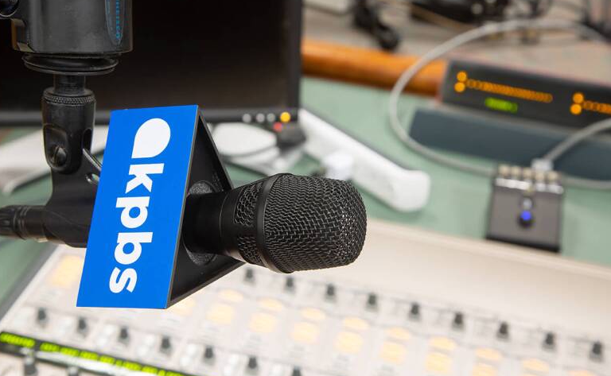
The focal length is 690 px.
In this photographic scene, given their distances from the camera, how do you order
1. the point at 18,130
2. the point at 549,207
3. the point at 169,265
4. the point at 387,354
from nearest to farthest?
the point at 169,265
the point at 387,354
the point at 549,207
the point at 18,130

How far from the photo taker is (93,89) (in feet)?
2.83

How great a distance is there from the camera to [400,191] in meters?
0.88

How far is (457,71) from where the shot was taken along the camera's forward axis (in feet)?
3.37

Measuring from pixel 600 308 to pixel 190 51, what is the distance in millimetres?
564

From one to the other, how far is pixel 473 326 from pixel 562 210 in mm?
277

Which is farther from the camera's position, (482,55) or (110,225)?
(482,55)

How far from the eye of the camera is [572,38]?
4.19ft

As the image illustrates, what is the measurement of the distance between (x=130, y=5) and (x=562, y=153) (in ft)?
2.43

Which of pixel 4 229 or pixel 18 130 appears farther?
pixel 18 130

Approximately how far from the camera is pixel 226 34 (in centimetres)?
88

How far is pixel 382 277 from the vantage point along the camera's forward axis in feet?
2.46

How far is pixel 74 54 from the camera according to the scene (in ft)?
1.28

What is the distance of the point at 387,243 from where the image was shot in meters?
0.77

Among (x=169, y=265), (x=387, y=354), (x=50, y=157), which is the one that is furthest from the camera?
(x=387, y=354)

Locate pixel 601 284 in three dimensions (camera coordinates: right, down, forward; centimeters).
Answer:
(31, 10, 74)

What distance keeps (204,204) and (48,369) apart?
0.33 m

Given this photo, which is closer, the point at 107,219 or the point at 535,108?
the point at 107,219

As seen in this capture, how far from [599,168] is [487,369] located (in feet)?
1.49

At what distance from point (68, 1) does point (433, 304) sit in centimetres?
49

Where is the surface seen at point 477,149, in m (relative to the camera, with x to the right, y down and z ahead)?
(0.25, -0.06, 1.03)

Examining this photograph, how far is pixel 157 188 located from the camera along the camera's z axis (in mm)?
375

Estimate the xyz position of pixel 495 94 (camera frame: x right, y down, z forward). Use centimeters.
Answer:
(28, -14, 101)
